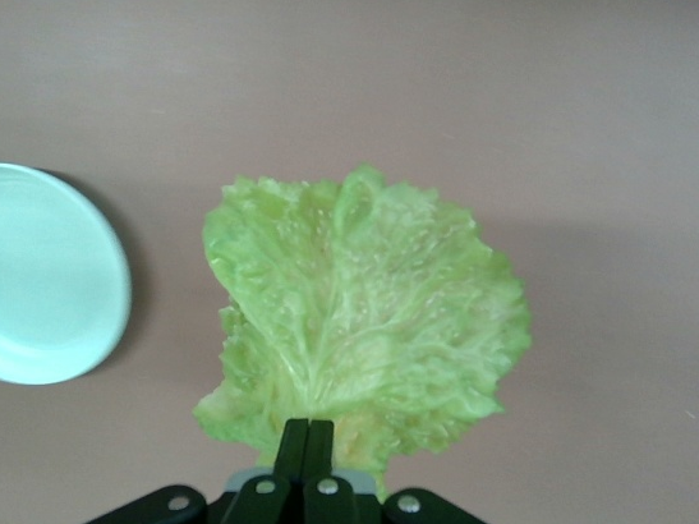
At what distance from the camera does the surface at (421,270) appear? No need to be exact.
0.17 m
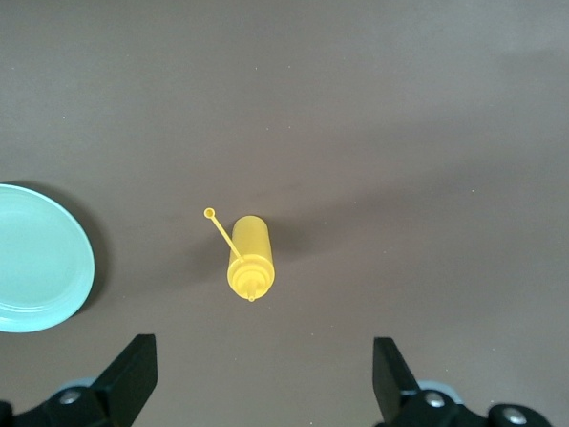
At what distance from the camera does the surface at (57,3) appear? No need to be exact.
0.41 m
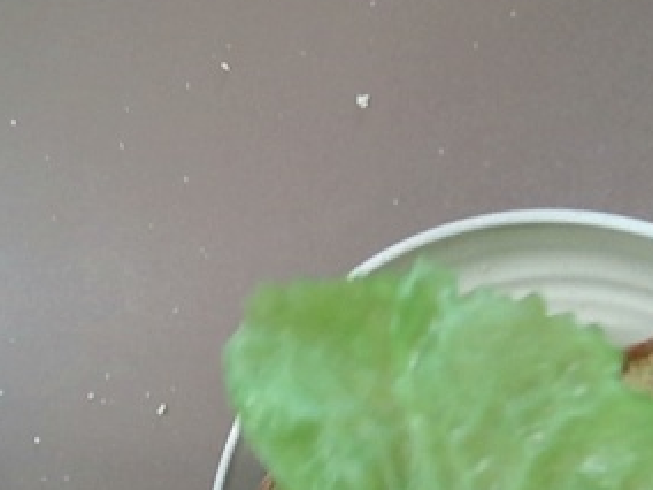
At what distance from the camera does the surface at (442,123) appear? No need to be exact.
0.26 m
